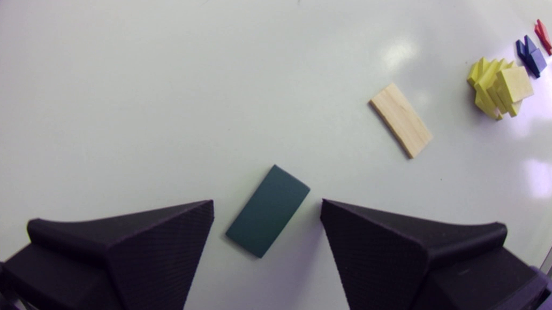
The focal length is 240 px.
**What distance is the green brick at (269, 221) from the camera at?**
Around 11.4 cm

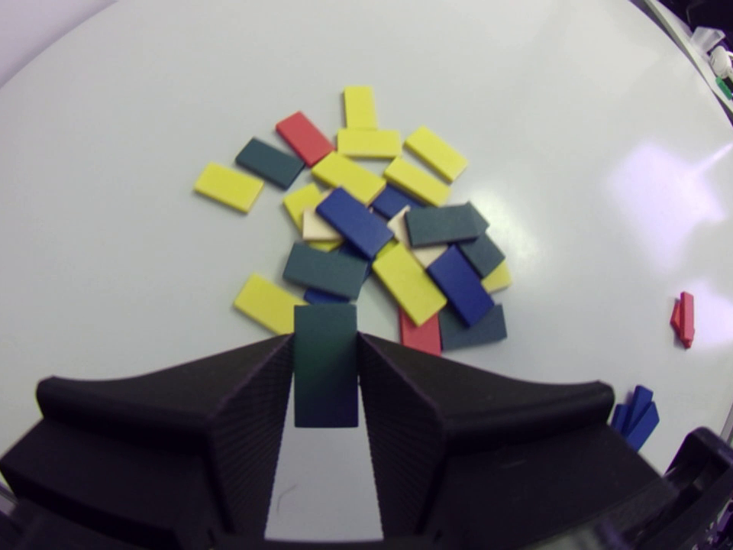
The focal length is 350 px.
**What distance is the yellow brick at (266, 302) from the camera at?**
Around 18.2 cm

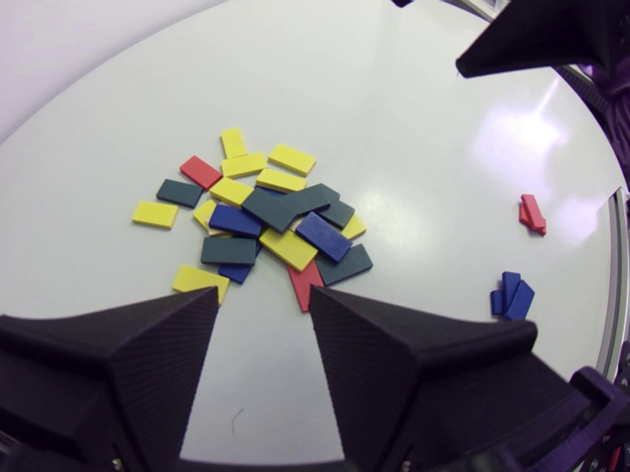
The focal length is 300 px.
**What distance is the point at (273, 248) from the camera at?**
Around 22.6 cm

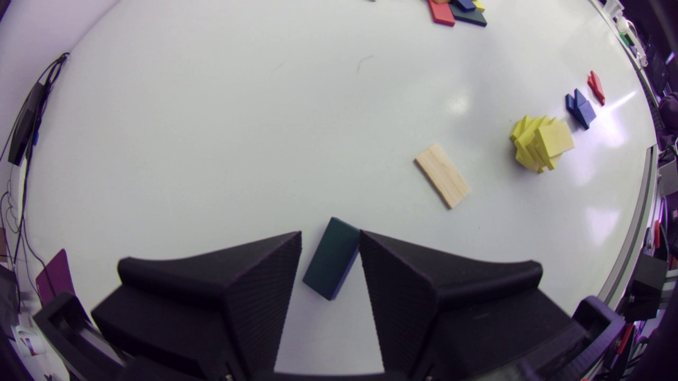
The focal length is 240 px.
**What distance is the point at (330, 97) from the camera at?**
Around 16.1 cm

